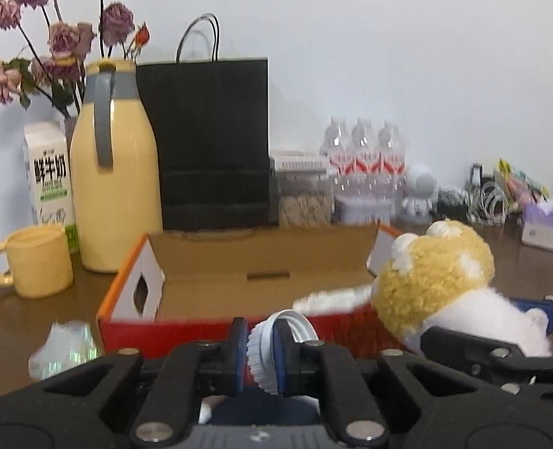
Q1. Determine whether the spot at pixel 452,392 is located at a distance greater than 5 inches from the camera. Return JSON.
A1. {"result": false}

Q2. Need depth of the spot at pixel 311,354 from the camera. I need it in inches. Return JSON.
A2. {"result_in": 4.1}

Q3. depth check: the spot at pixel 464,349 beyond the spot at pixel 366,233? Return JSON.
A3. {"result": false}

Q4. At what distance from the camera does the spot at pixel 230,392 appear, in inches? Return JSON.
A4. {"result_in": 3.6}

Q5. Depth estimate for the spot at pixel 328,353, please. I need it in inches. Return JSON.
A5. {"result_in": 3.9}

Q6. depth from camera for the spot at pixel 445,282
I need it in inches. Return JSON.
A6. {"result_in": 6.5}

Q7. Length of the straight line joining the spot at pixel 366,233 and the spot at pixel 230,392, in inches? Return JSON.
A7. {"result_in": 17.1}

